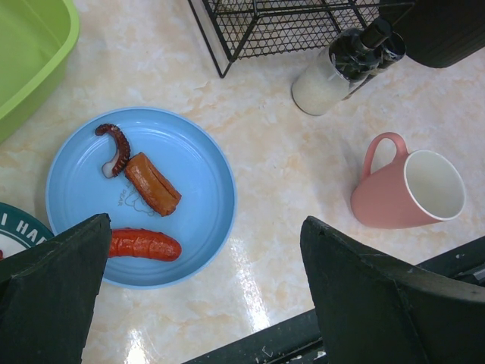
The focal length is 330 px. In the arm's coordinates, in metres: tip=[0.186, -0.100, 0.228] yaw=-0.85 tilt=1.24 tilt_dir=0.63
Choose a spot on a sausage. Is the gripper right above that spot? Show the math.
Sausage: pixel (139, 243)
Going straight down, the gripper lands at: (152, 268)
Error right in the picture ≈ -0.016 m
Error up in the picture ≈ 0.023 m
Picture right, in the arm's axes = (cos(yaw), sin(yaw)) = (cos(-0.85), sin(-0.85)) = (0.660, -0.751)
Picture up, in the arm's axes = (-sin(yaw), cos(yaw)) = (0.751, 0.660)
Move = error right · picture right + error up · picture up = -0.016 · (0.660, -0.751) + 0.023 · (0.751, 0.660) = (0.007, 0.027) m
New position = tip + move = (0.186, -0.100) + (0.007, 0.027) = (0.193, -0.073) m
Distance to move = √(0.007² + 0.027²) = 0.028 m
Lined up (within 0.02 m)? 0.028 ≥ 0.02, so no
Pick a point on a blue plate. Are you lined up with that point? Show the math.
Blue plate: pixel (184, 153)
Going straight down, the gripper lands at: (152, 268)
Error right in the picture ≈ 0.031 m
Error up in the picture ≈ 0.135 m
Picture right, in the arm's axes = (cos(yaw), sin(yaw)) = (cos(-0.85), sin(-0.85)) = (0.660, -0.751)
Picture up, in the arm's axes = (-sin(yaw), cos(yaw)) = (0.751, 0.660)
Move = error right · picture right + error up · picture up = 0.031 · (0.660, -0.751) + 0.135 · (0.751, 0.660) = (0.122, 0.066) m
New position = tip + move = (0.186, -0.100) + (0.122, 0.066) = (0.308, -0.034) m
Distance to move = √(0.122² + 0.066²) = 0.139 m
Lined up (within 0.02 m)? 0.139 ≥ 0.02, so no
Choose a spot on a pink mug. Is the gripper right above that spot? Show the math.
Pink mug: pixel (410, 195)
Going straight down, the gripper lands at: (152, 268)
Error right in the picture ≈ 0.255 m
Error up in the picture ≈ 0.072 m
Picture right, in the arm's axes = (cos(yaw), sin(yaw)) = (cos(-0.85), sin(-0.85)) = (0.660, -0.751)
Picture up, in the arm's axes = (-sin(yaw), cos(yaw)) = (0.751, 0.660)
Move = error right · picture right + error up · picture up = 0.255 · (0.660, -0.751) + 0.072 · (0.751, 0.660) = (0.222, -0.144) m
New position = tip + move = (0.186, -0.100) + (0.222, -0.144) = (0.408, -0.244) m
Distance to move = √(0.222² + (-0.144)²) = 0.265 m
Lined up (within 0.02 m)? 0.265 ≥ 0.02, so no
